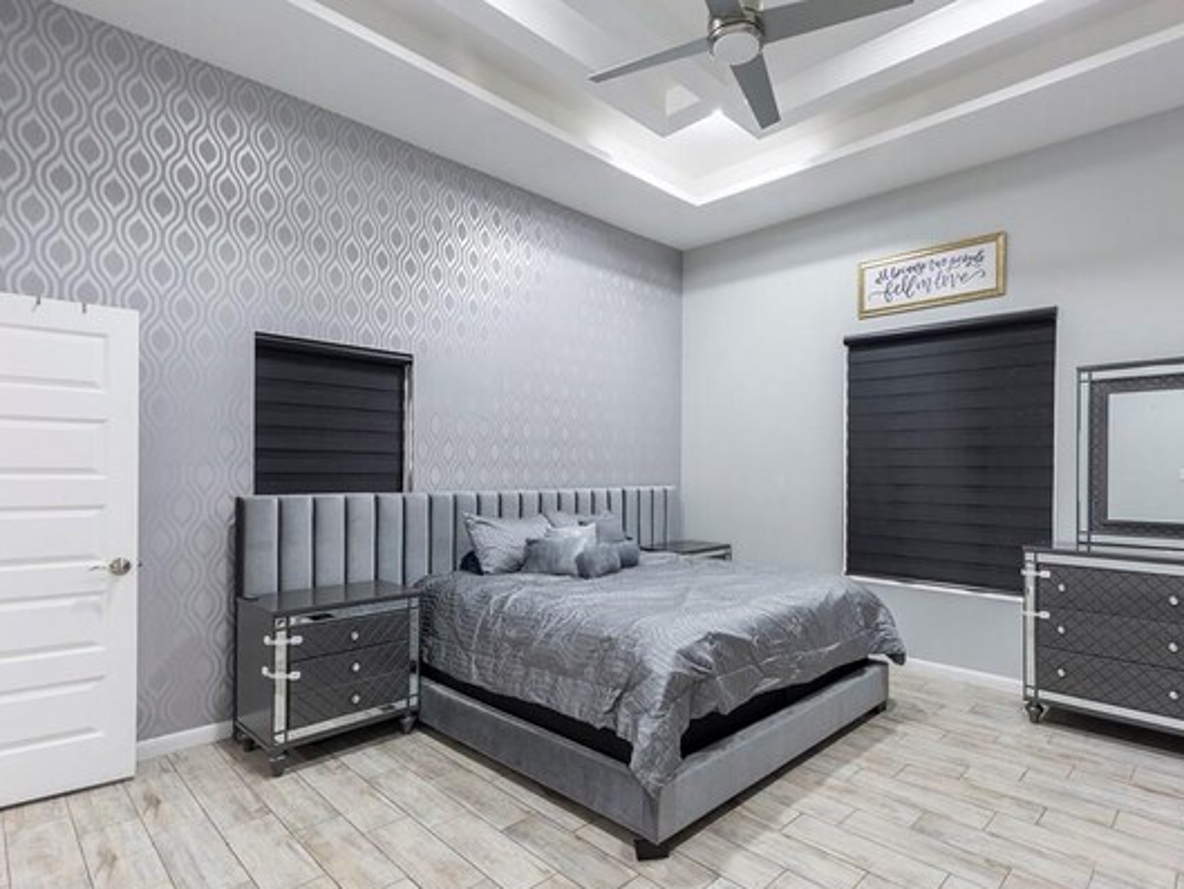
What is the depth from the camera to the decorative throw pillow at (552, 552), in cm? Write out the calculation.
Edges: (527, 543), (590, 543)
Real span parallel to the image plane: about 37.2 cm
Apparent span = 590 - 527 = 63 px
Focal length: about 680 px
Distance from the camera = focal length * real span / apparent span = 680 * 37.2 / 63 = 401.5 cm
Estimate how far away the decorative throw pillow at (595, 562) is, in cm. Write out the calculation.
Edges: (574, 561), (620, 561)
Real span parallel to the image plane: about 26.9 cm
Apparent span = 620 - 574 = 46 px
Distance from the camera = focal length * real span / apparent span = 680 * 26.9 / 46 = 397.7 cm
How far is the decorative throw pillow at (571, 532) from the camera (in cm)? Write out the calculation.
Edges: (547, 536), (596, 531)
Real span parallel to the image plane: about 29.8 cm
Apparent span = sqrt((596 - 547)^2 + (536 - 531)^2) = 49 px
Distance from the camera = focal length * real span / apparent span = 680 * 29.8 / 49 = 413.6 cm
